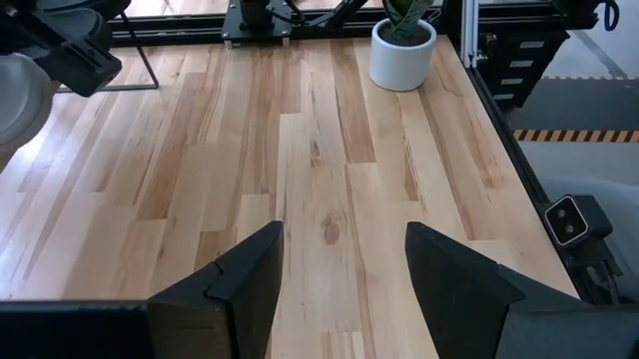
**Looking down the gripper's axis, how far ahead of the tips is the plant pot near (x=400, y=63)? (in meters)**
About 0.417 m, forward only.

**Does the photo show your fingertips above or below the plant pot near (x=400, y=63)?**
In the photo, the fingertips are below the plant pot near (x=400, y=63).

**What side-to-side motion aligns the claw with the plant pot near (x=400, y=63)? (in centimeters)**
10.6 cm right, more or less.

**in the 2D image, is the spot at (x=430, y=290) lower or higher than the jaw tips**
In the 2D image, the spot at (x=430, y=290) appears lower than the jaw tips.

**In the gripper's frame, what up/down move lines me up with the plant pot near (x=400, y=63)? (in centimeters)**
You'd move 5.8 cm up.

